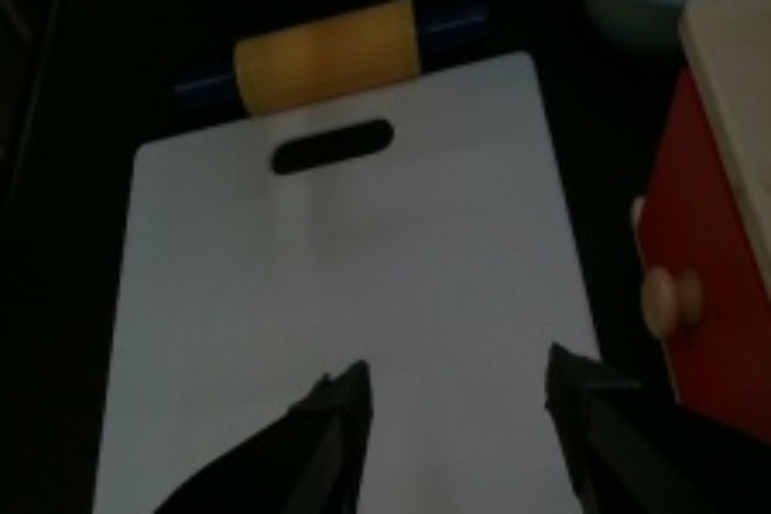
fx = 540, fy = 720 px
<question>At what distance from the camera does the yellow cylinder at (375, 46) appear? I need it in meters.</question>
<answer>0.32 m</answer>
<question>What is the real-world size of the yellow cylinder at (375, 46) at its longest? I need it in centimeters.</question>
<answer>11 cm</answer>
